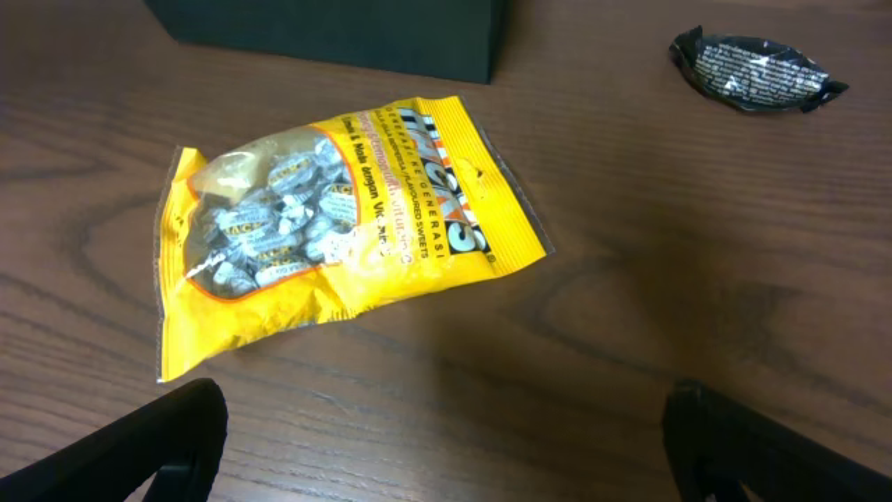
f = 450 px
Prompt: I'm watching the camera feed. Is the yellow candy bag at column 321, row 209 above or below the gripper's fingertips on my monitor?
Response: above

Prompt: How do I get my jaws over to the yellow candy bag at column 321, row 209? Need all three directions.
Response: 52 mm left; 7 mm up; 108 mm forward

